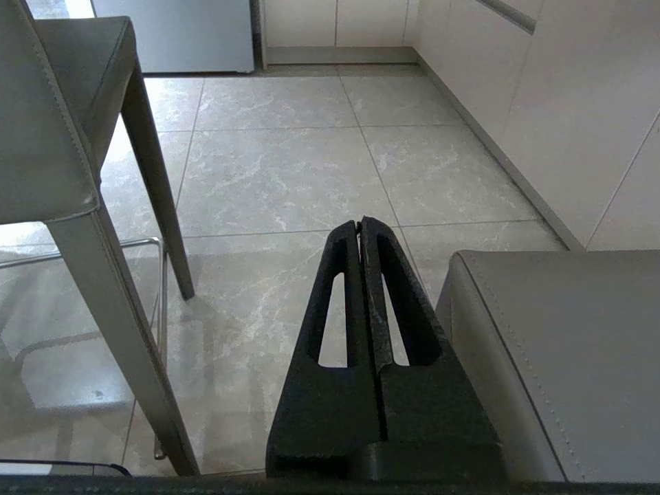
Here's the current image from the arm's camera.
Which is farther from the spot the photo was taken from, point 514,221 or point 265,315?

point 514,221

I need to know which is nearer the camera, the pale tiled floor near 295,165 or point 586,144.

point 586,144

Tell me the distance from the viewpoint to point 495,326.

21.6 cm

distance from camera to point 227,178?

132.7 cm

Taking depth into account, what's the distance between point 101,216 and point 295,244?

76.0 cm

